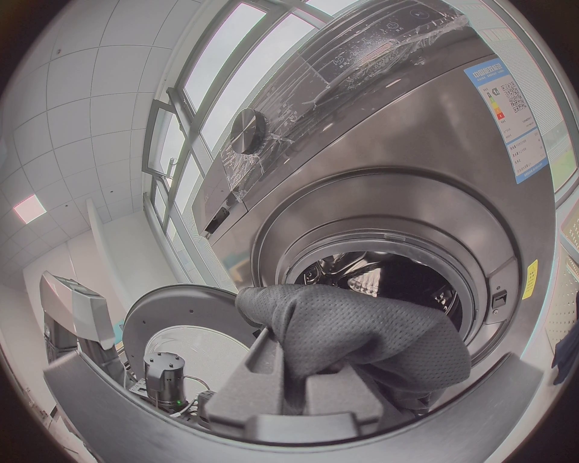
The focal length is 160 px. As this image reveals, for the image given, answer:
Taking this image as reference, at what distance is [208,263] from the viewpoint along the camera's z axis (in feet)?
7.732

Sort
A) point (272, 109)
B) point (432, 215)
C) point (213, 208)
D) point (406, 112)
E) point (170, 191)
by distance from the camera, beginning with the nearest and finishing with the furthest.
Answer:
point (406, 112), point (432, 215), point (272, 109), point (213, 208), point (170, 191)

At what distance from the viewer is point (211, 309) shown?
10.70 inches

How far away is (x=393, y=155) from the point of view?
0.114 m

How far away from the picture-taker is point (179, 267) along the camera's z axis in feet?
9.975

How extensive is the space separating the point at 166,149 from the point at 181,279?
2.686 metres

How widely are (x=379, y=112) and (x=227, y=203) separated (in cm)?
24.3

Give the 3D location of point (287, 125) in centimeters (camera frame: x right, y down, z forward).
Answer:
(-0.3, -11.2, 14.7)

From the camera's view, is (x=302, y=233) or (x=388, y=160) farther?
(x=302, y=233)

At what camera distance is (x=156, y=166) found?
217.2 cm

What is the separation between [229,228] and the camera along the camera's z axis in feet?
0.943

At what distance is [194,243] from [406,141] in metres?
2.841

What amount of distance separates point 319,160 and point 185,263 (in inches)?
144.32

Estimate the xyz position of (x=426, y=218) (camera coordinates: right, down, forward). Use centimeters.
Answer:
(13.3, -1.3, 12.2)

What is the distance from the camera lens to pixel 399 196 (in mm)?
129

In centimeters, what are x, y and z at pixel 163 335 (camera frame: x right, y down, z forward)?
(-27.0, 22.4, 23.8)

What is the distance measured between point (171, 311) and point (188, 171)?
202.4 cm

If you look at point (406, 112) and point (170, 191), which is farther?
point (170, 191)

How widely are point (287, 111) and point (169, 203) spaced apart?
3095mm

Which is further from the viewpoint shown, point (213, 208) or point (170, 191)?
point (170, 191)

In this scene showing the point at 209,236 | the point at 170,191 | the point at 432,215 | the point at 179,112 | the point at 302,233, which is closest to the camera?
the point at 432,215

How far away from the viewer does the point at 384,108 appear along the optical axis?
0.328 feet

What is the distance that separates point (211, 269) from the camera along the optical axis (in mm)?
2389
